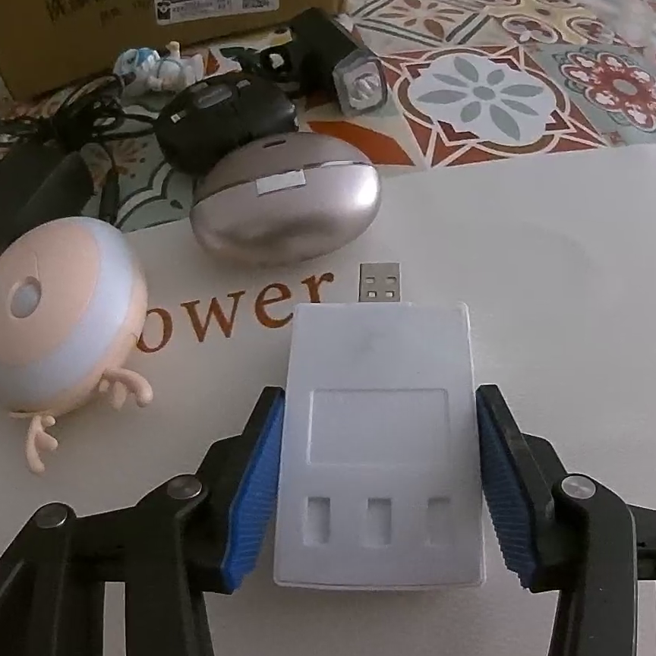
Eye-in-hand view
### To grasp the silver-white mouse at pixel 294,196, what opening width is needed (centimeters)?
Best guess: 6.1 cm.

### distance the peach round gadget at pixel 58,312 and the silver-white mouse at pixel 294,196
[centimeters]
Somewhere around 7.8 cm.

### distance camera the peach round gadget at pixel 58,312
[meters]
0.109 m, roughly.

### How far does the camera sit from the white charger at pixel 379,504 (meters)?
The camera is 0.097 m from the white charger at pixel 379,504.

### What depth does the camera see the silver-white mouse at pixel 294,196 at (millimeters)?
The depth is 136 mm.

